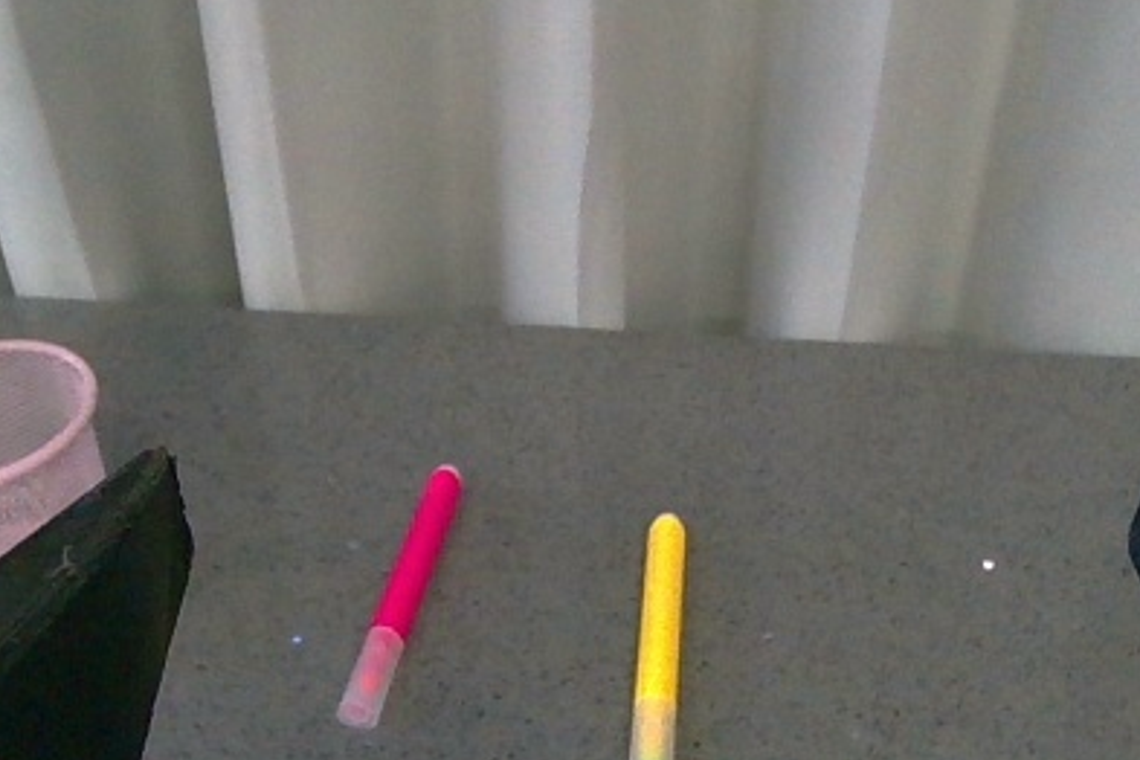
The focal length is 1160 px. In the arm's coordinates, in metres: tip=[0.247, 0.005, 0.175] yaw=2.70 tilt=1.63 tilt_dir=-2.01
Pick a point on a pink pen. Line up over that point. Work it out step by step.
Pink pen: pixel (404, 596)
Where the gripper would land: below the picture
Error right in the picture ~ -0.074 m
Error up in the picture ~ 0.265 m
Picture right, in the arm's axes = (cos(yaw), sin(yaw)) = (cos(2.70), sin(2.70)) = (-0.904, 0.427)
Picture up, in the arm's axes = (-sin(yaw), cos(yaw)) = (-0.427, -0.904)
Move = error right * picture right + error up * picture up = -0.074 * (-0.904, 0.427) + 0.265 * (-0.427, -0.904) = (-0.046, -0.271) m
Target = tip + move = (0.247, 0.005) + (-0.046, -0.271) = (0.201, -0.266) m
Distance to move = sqrt((-0.046)**2 + (-0.271)**2) = 0.275 m
Lined up before the move (within 0.02 m)? 0.275 >= 0.02, so no
